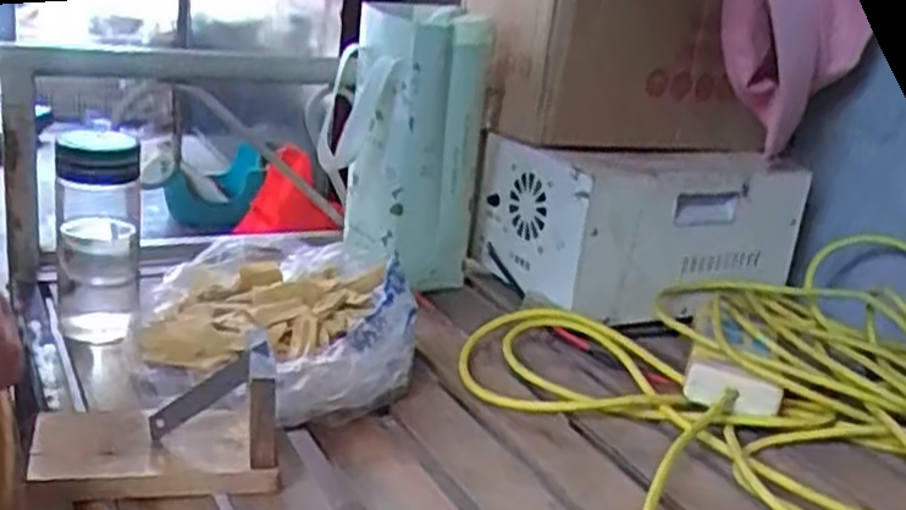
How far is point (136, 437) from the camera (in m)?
0.592
